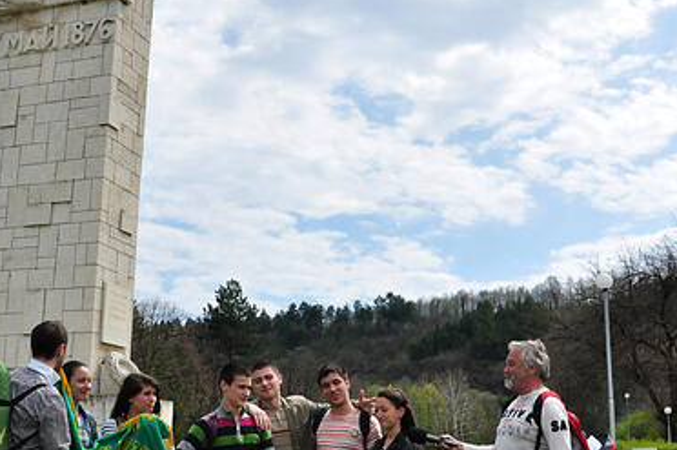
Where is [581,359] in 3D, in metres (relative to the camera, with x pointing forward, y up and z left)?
(42.62, -6.75, -12.17)

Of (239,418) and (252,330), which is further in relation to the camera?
(252,330)

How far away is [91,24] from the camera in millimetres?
17237

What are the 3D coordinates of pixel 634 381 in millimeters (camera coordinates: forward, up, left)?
(42757, -7892, -14901)

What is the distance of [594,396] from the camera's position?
149 feet

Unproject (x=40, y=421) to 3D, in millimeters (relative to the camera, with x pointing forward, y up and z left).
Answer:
(4905, -1105, 1666)

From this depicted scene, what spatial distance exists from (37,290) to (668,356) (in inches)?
1285

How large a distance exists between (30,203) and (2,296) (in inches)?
72.8

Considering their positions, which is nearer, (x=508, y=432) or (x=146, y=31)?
(x=508, y=432)

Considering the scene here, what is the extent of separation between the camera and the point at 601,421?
50.3 metres

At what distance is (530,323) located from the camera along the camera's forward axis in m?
70.3

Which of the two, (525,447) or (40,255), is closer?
(525,447)

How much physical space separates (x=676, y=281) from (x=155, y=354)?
90.4 ft

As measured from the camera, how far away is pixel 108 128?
16531mm

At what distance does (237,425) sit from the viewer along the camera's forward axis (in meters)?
5.75

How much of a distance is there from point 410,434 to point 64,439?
2203mm

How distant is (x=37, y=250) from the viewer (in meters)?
16.6

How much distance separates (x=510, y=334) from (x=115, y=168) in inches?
2566

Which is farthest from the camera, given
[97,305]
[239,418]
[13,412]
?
[97,305]

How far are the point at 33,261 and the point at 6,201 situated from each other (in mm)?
1484

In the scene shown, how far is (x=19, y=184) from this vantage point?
56.0ft

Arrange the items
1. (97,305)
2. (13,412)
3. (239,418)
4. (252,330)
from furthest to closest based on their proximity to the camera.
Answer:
(252,330) > (97,305) > (239,418) > (13,412)

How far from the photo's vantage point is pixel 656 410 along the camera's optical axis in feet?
136
